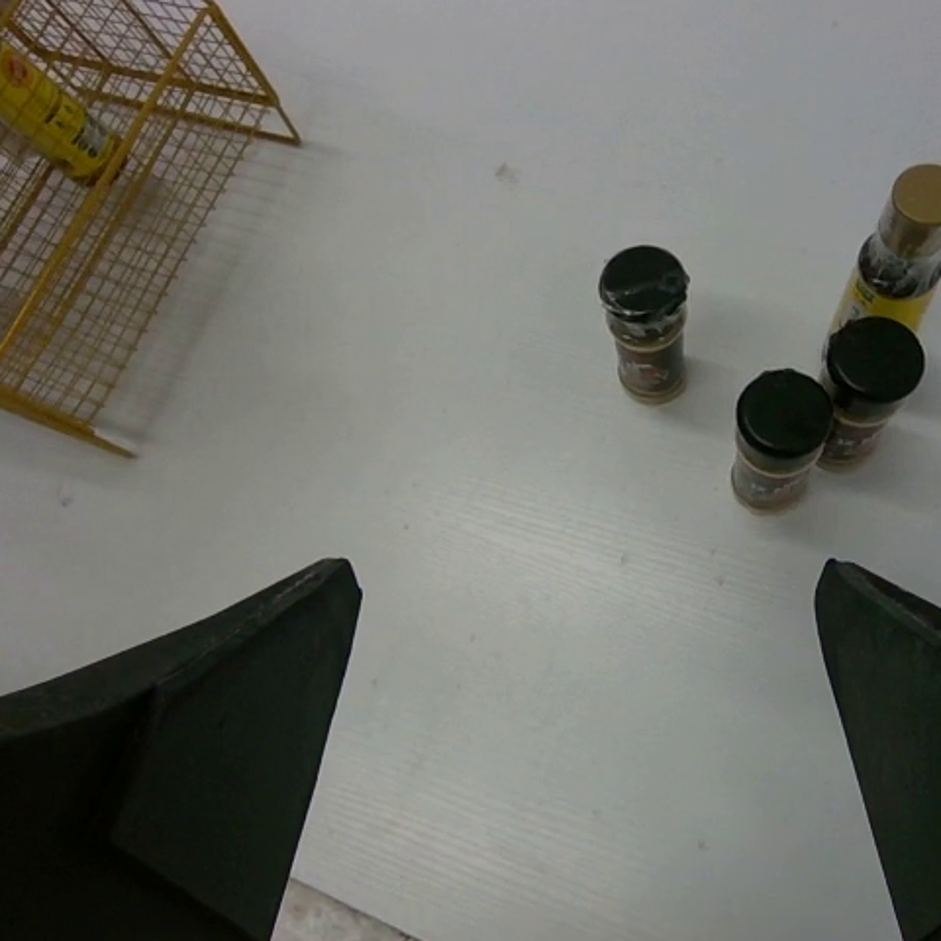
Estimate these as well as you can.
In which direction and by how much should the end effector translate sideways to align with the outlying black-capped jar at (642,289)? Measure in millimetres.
Best guess: 26 millimetres to the right.
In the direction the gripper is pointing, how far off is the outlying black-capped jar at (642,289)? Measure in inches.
Around 8.4 inches forward.
